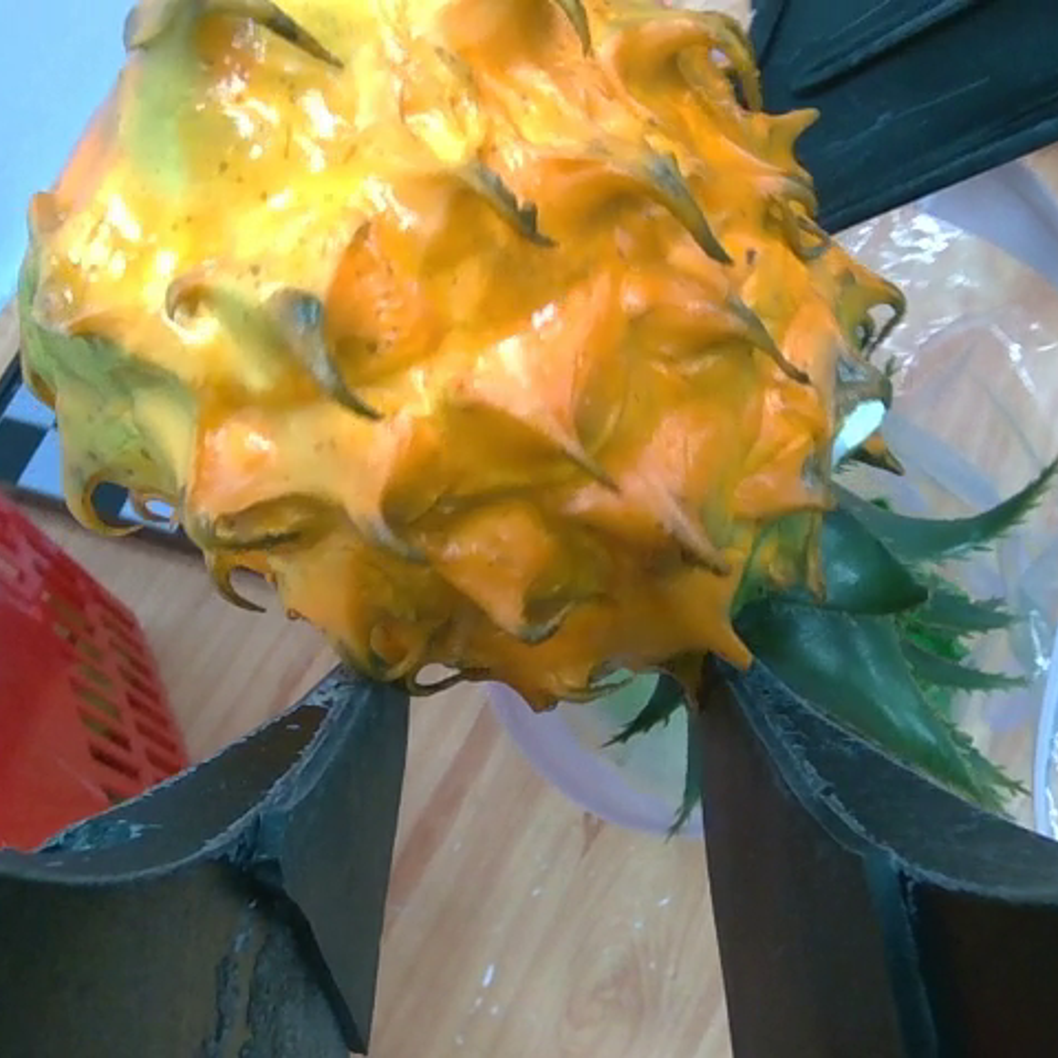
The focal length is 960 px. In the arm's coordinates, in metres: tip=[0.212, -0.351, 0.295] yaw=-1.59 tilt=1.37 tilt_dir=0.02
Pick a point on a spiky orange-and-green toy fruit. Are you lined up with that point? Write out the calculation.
Spiky orange-and-green toy fruit: at (455, 320)
Where the gripper would land if lowered vertically: (557, 649)
Offset right in the picture ≈ 0.007 m (measured in the arm's xy plane; from this camera angle, the point appears left of the landing spot)
Offset up in the picture ≈ 0.002 m
Picture right, in the arm's axes = (cos(yaw), sin(yaw)) = (cos(-1.59), sin(-1.59)) = (-0.019, -1.000)
Picture up, in the arm's axes = (-sin(yaw), cos(yaw)) = (1.000, -0.019)
Move = offset right * picture right + offset up * picture up = 0.007 * (-0.019, -1.000) + 0.002 * (1.000, -0.019) = (0.002, -0.007) m
Goal = tip + move = (0.212, -0.351) + (0.002, -0.007) = (0.214, -0.358) m
Length of the move = sqrt(0.002^2 + (-0.007)^2) = 0.007 m
Lined up (within 0.02 m)? 0.007 < 0.02, so yes
